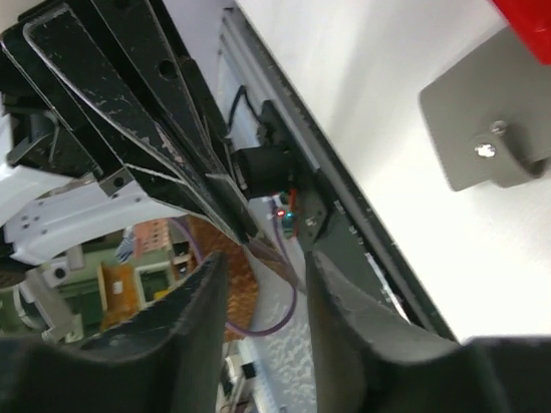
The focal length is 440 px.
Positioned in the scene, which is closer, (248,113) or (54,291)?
(248,113)

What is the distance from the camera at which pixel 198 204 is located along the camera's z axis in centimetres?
21.7

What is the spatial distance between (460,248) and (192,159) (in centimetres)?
22.1

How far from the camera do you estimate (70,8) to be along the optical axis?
0.573ft

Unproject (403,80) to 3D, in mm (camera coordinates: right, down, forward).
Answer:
(101, -99, 343)

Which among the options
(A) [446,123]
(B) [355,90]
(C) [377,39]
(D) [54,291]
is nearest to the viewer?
(A) [446,123]

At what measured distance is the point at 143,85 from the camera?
189mm

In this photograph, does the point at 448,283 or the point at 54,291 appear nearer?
the point at 448,283

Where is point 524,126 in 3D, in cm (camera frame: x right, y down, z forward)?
(13.7, -4.4, 23.9)

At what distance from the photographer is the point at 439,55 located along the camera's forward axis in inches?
12.04

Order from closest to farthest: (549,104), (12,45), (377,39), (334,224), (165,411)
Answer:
(165,411) < (12,45) < (549,104) < (377,39) < (334,224)

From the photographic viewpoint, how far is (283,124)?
544 millimetres

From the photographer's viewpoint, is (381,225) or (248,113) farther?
(248,113)

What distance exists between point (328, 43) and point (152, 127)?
0.298 metres

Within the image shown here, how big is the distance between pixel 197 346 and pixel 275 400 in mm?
753

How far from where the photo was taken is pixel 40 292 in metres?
0.729

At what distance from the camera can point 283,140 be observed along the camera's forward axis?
545 mm

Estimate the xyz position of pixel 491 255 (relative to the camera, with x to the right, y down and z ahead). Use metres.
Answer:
(0.146, 0.033, 0.294)

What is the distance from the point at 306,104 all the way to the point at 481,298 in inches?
11.17

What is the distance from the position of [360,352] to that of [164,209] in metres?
0.439

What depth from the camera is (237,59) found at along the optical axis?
0.661 m

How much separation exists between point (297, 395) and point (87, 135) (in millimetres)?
571

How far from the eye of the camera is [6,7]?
172 millimetres
